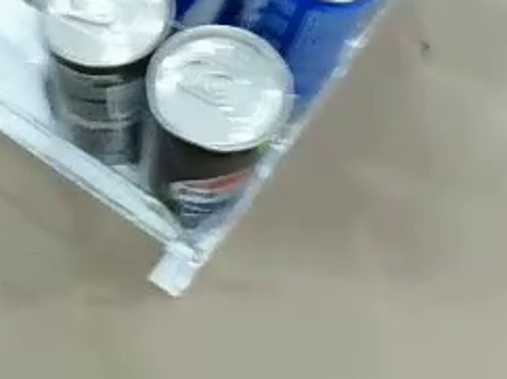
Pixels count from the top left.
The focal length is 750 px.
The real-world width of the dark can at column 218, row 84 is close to 5 centimeters.
